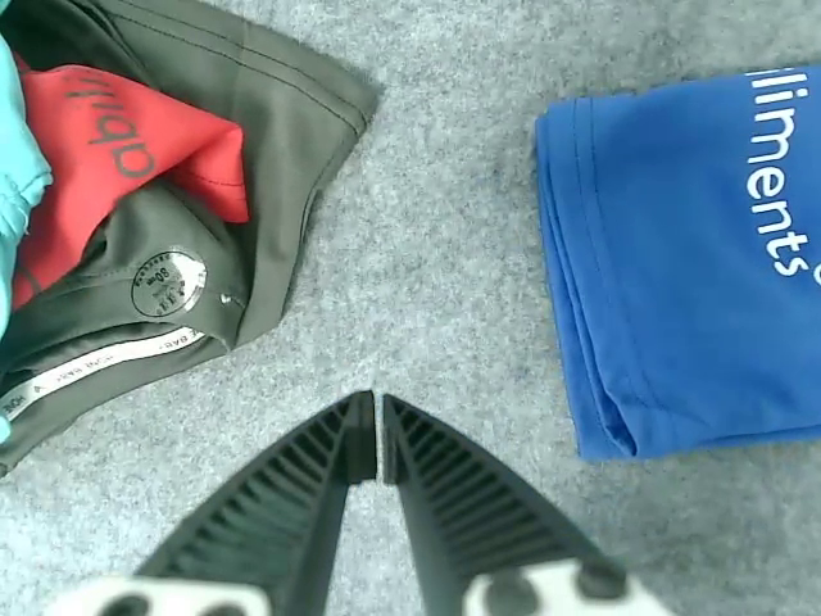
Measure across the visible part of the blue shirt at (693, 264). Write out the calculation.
Actual size ~ 13.8 cm
Edge pixels: (673, 84), (714, 445)
Apparent size = sqrt((714 - 673)**2 + (445 - 84)**2) = 363 px
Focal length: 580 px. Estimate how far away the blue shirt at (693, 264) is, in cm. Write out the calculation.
Depth = focal length * actual size / apparent size = 580 * 13.8 / 363 = 22.0 cm
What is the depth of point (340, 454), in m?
0.112
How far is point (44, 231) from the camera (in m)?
0.196
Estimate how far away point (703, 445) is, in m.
0.227
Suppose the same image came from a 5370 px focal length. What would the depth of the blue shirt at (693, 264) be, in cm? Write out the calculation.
Depth = focal length * actual size / apparent size = 5370 * 13.8 / 363 = 204.1 cm
